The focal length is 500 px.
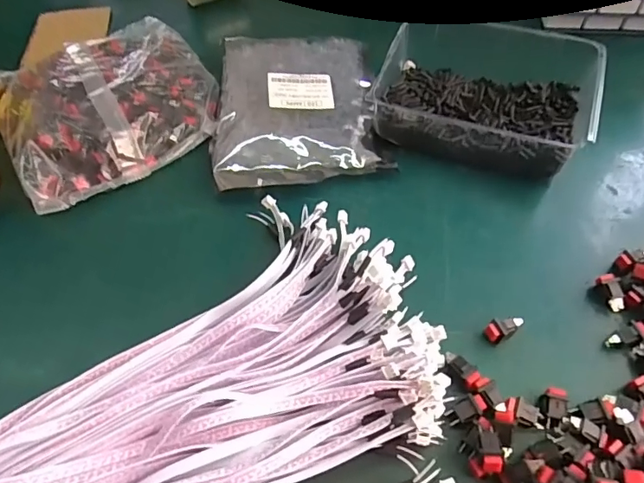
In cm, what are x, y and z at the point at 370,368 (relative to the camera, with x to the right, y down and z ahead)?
(3.1, 7.9, 31.0)

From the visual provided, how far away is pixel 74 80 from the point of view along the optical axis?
0.45 metres

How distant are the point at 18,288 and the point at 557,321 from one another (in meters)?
0.41

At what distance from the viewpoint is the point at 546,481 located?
273 mm

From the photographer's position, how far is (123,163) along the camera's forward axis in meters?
0.43

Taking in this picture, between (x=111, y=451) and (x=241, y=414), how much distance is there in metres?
0.08

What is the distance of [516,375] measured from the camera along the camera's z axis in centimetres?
33.3

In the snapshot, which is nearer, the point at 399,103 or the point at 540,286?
the point at 540,286

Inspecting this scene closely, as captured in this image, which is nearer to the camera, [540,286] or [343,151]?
[540,286]

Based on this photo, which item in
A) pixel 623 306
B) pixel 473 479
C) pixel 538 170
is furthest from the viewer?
pixel 538 170

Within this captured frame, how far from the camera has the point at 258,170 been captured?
0.43 m

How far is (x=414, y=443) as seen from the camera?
300mm

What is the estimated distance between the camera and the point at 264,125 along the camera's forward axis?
449 millimetres

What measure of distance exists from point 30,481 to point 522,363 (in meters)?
0.30

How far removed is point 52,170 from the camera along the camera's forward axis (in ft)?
1.32

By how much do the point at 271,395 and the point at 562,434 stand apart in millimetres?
179

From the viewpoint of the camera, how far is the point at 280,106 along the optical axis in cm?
45.3

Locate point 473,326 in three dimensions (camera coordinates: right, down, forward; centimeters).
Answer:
(10.8, 6.1, 35.4)

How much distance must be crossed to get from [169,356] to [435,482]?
184 mm

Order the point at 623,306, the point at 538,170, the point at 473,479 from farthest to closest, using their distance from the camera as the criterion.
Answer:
the point at 538,170
the point at 623,306
the point at 473,479

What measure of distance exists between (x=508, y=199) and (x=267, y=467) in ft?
0.93

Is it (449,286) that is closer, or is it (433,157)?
(449,286)

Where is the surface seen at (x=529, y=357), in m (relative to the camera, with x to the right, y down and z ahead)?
(0.142, 0.080, 0.339)
